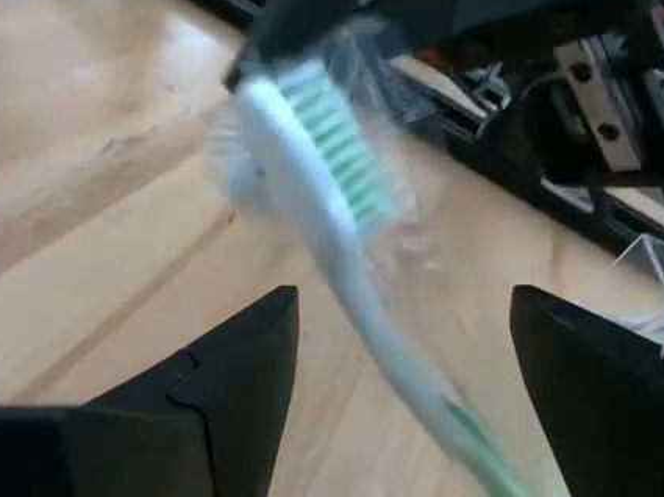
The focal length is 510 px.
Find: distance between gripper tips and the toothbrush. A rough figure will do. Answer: 5cm
